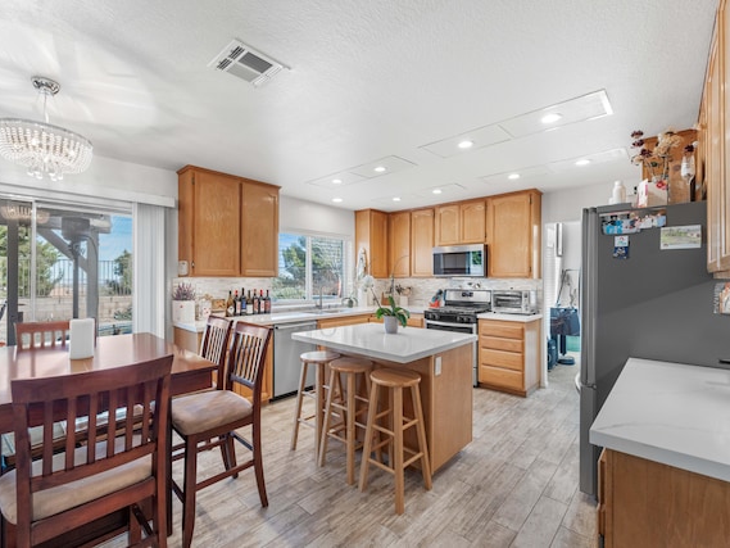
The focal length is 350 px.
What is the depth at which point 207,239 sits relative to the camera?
3.54m

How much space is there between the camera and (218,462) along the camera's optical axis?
2.49 meters

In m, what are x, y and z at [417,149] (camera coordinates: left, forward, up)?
(-0.44, 3.03, 1.06)

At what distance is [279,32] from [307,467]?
258 centimetres

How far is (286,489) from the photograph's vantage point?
220cm

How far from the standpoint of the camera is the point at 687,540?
0.94 metres

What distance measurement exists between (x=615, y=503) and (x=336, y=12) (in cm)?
199

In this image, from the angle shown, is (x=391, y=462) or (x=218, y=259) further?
(x=218, y=259)

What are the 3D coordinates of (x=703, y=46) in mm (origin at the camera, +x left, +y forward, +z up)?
(-1560, 1658, 1047)

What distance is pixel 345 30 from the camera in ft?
5.19

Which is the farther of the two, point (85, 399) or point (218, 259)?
point (218, 259)

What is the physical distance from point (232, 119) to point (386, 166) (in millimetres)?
1507

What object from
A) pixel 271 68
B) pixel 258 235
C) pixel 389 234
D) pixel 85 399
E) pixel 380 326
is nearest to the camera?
pixel 85 399

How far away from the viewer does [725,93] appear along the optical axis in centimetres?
120

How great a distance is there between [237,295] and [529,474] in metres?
3.28

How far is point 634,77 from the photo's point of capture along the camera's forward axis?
6.32ft

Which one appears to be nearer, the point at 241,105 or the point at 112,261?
the point at 241,105

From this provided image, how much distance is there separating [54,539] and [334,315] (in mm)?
2977

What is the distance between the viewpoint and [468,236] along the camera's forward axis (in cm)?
485

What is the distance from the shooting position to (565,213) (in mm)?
4319

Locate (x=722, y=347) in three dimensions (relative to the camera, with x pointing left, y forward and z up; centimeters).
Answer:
(-169, 170, -34)

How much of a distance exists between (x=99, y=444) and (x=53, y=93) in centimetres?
196

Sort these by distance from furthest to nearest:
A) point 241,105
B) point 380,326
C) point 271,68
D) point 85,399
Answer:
1. point 380,326
2. point 241,105
3. point 271,68
4. point 85,399
